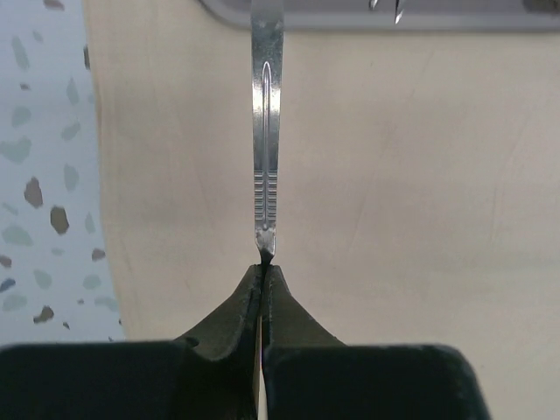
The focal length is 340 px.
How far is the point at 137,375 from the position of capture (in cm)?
3.2

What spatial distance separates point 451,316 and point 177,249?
21.2cm

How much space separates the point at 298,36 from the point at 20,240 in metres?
0.232

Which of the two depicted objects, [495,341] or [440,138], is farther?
[495,341]

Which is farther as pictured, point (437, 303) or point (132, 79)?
point (437, 303)

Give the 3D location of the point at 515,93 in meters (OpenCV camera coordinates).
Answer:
(0.143, -0.075, 0.210)

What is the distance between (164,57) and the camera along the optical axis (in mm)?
200

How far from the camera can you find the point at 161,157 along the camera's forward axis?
21.8 cm

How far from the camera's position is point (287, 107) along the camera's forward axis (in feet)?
0.690

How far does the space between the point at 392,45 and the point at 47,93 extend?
211mm

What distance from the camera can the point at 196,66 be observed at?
202 millimetres

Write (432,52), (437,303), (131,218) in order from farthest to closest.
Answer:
(437,303), (131,218), (432,52)

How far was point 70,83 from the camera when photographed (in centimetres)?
20.5

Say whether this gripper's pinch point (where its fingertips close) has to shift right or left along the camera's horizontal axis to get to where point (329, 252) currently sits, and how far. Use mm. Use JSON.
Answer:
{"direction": "right", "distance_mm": 39}

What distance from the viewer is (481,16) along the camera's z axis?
19.3cm

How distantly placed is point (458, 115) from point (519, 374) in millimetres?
224

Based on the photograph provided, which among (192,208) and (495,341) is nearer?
(192,208)

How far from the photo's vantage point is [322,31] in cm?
19.7

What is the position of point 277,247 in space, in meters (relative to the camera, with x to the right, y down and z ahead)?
(-0.006, 0.024, 0.240)

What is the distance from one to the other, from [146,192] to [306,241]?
11.3cm

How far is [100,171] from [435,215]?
22.7cm

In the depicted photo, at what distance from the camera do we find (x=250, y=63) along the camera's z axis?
7.93 inches

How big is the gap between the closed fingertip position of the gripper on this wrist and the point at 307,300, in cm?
11.6

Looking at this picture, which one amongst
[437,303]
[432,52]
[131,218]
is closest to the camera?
[432,52]

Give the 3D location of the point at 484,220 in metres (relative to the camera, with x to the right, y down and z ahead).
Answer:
(0.138, 0.005, 0.236)

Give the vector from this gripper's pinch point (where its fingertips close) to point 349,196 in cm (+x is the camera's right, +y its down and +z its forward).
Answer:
(5.1, -3.5, 8.1)

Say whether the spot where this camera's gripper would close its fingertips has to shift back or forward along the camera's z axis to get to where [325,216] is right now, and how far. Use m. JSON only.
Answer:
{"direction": "forward", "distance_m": 0.085}
